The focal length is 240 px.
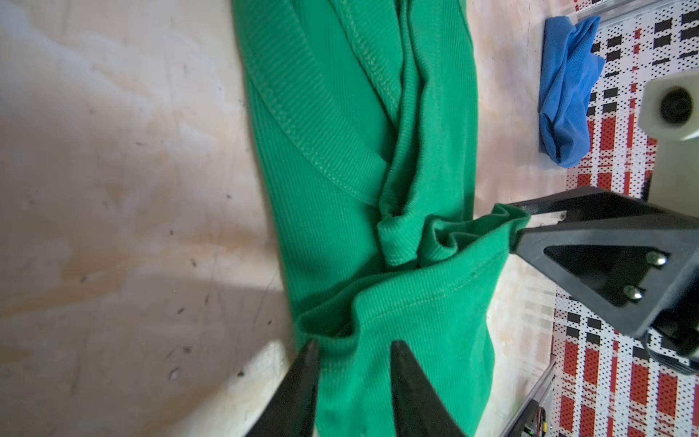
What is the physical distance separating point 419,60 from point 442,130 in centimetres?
3.7

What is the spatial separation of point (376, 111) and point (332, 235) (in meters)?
0.060

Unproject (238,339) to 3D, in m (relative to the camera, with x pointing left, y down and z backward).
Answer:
(0.044, 0.044, -0.094)

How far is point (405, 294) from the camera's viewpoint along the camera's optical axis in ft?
0.373

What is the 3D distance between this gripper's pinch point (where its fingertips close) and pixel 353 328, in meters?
0.011

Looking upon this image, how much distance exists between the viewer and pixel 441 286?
12.3 cm

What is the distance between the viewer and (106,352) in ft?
0.228

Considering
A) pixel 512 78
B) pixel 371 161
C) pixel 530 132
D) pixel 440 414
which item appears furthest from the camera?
pixel 530 132

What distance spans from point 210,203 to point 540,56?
1.537 feet

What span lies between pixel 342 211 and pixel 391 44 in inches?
2.99

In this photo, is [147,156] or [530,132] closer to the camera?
[147,156]

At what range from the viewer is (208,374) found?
3.44 inches

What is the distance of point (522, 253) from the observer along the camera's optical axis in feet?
0.507

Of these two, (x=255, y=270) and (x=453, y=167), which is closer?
(x=255, y=270)

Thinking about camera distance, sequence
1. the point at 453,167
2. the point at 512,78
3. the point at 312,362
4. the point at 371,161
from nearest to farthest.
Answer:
the point at 312,362
the point at 371,161
the point at 453,167
the point at 512,78

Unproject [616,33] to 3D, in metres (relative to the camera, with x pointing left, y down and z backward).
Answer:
(-0.596, -0.386, -0.553)

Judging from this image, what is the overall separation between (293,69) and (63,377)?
0.348 ft

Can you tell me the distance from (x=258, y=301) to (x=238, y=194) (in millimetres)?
40

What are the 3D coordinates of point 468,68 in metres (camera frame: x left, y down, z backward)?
(-0.072, -0.086, -0.153)

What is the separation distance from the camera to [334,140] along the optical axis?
99 mm

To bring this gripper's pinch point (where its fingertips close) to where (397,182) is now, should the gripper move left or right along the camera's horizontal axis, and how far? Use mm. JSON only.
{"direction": "right", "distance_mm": 23}

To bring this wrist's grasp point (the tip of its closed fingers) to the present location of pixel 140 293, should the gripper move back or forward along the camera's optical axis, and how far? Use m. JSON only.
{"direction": "back", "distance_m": 0.020}

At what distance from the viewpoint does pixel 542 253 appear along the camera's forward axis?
0.495ft

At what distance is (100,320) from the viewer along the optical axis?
6.8 cm

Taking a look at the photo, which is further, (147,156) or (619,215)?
(619,215)

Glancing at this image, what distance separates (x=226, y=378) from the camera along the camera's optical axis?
3.60 inches

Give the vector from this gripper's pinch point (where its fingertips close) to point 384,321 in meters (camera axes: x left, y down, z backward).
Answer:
(-0.015, -0.007, -0.016)
